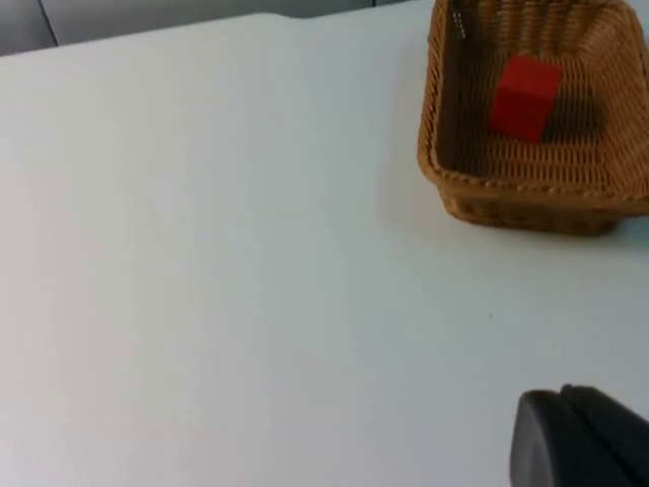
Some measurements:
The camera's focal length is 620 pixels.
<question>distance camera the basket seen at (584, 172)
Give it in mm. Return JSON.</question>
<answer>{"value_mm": 557}</answer>
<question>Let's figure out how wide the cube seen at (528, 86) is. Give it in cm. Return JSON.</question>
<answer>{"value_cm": 4.9}</answer>
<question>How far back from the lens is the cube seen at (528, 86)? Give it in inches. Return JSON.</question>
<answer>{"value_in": 21.8}</answer>
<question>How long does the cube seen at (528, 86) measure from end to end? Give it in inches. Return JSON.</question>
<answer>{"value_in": 2.8}</answer>
